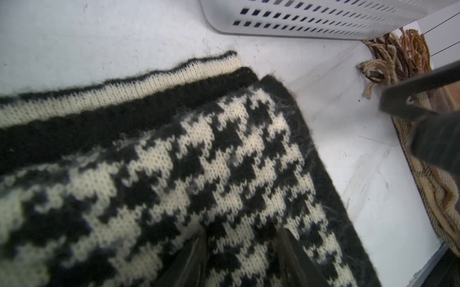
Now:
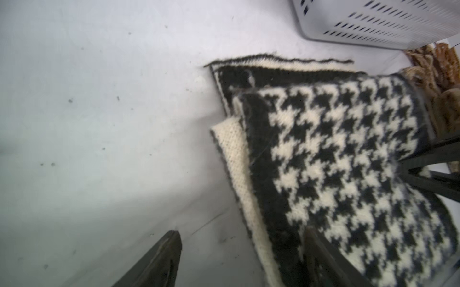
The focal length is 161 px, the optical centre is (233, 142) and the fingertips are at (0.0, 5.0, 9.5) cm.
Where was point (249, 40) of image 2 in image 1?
[115, 39]
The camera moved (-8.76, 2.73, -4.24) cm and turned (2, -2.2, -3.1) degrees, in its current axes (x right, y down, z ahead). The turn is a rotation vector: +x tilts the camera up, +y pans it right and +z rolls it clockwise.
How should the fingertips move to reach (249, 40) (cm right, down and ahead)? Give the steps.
Same point in image 1: (115, 39)
Lens distortion: small
Without the rotation = (115, 39) rotated by (-2, 2.2, 3.1) degrees = (132, 44)
Disparity in x = 132 - 249 = -117 px
Pixels from centre = 132 - 233 = -101 px
Depth = (focal length * move right - pixels from centre * move ahead) / disparity = (161 * (-8.76) - (-101) * (-4.24)) / (-117) = (-1410.36 - 428.24) / (-117) = -1838.6 / (-117) = 15.7 cm
Right of the camera ≈ 1.5 cm
Down from the camera ≈ -9.4 cm
Offset = (right, down, depth) - fingertips = (1.5, -9.4, 15.7) - (0.0, 5.0, 9.5) = (1.5, -14.4, 6.2) cm
Between the fingers? no
